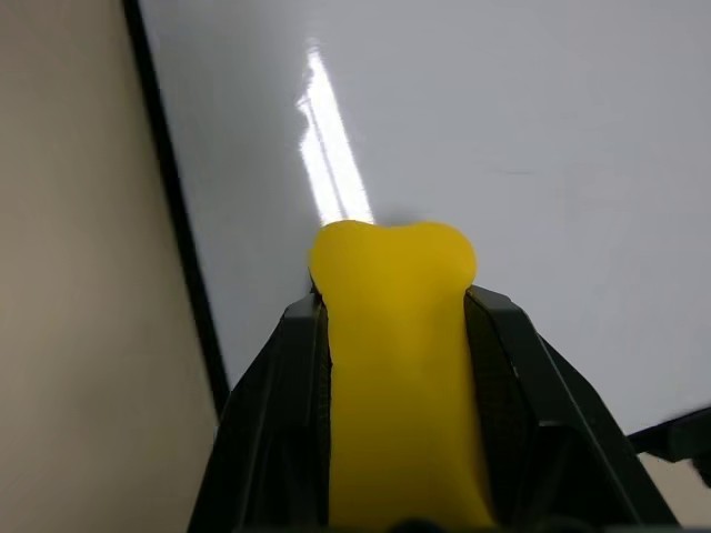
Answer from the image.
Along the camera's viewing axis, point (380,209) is 11cm out.
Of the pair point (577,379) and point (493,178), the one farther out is point (493,178).
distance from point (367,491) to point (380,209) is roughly 7cm
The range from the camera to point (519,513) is 7cm.
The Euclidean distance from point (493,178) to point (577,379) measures 7cm.
